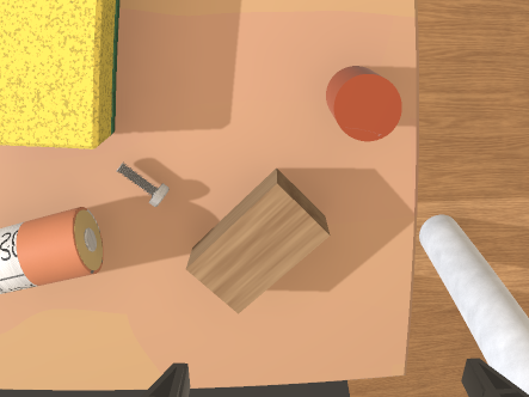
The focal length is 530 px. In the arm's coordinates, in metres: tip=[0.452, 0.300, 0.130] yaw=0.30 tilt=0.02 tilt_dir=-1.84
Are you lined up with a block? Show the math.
Block: pixel (258, 242)
Where the gripper would land: (310, 240)
Offset right in the picture ~ -0.025 m
Offset up in the picture ~ 0.010 m
Picture right, in the arm's axes = (cos(yaw), sin(yaw)) = (cos(0.30), sin(0.30)) = (0.955, 0.296)
Picture up, in the arm's axes = (-sin(yaw), cos(yaw)) = (-0.296, 0.955)
Move = offset right * picture right + offset up * picture up = -0.025 * (0.955, 0.296) + 0.010 * (-0.296, 0.955) = (-0.027, 0.002) m
Target = tip + move = (0.452, 0.300) + (-0.027, 0.002) = (0.425, 0.302) m
Length of the move = sqrt((-0.027)**2 + 0.002**2) = 0.027 m
Lined up (within 0.02 m)? 0.027 >= 0.02, so no
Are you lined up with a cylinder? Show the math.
Cylinder: pixel (363, 103)
Where the gripper would land: (310, 240)
Offset right in the picture ~ 0.016 m
Offset up in the picture ~ 0.073 m
Picture right, in the arm's axes = (cos(yaw), sin(yaw)) = (cos(0.30), sin(0.30)) = (0.955, 0.296)
Picture up, in the arm's axes = (-sin(yaw), cos(yaw)) = (-0.296, 0.955)
Move = offset right * picture right + offset up * picture up = 0.016 * (0.955, 0.296) + 0.073 * (-0.296, 0.955) = (-0.006, 0.074) m
Target = tip + move = (0.452, 0.300) + (-0.006, 0.074) = (0.446, 0.374) m
Length of the move = sqrt((-0.006)**2 + 0.074**2) = 0.074 m
Lined up (within 0.02 m)? 0.074 >= 0.02, so no
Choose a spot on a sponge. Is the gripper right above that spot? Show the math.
Sponge: pixel (43, 61)
Where the gripper would land: (310, 240)
Offset right in the picture ~ -0.113 m
Offset up in the picture ~ 0.095 m
Picture right, in the arm's axes = (cos(yaw), sin(yaw)) = (cos(0.30), sin(0.30)) = (0.955, 0.296)
Picture up, in the arm's axes = (-sin(yaw), cos(yaw)) = (-0.296, 0.955)
Move = offset right * picture right + offset up * picture up = -0.113 * (0.955, 0.296) + 0.095 * (-0.296, 0.955) = (-0.136, 0.057) m
Target = tip + move = (0.452, 0.300) + (-0.136, 0.057) = (0.316, 0.357) m
Length of the move = sqrt((-0.136)**2 + 0.057**2) = 0.147 m
Lined up (within 0.02 m)? 0.147 >= 0.02, so no
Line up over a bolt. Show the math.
Bolt: pixel (145, 184)
Where the gripper would land: (310, 240)
Offset right in the picture ~ -0.078 m
Offset up in the picture ~ 0.032 m
Picture right, in the arm's axes = (cos(yaw), sin(yaw)) = (cos(0.30), sin(0.30)) = (0.955, 0.296)
Picture up, in the arm's axes = (-sin(yaw), cos(yaw)) = (-0.296, 0.955)
Move = offset right * picture right + offset up * picture up = -0.078 * (0.955, 0.296) + 0.032 * (-0.296, 0.955) = (-0.084, 0.007) m
Target = tip + move = (0.452, 0.300) + (-0.084, 0.007) = (0.368, 0.307) m
Length of the move = sqrt((-0.084)**2 + 0.007**2) = 0.084 m
Lined up already (within 0.02 m)? 0.084 >= 0.02, so no
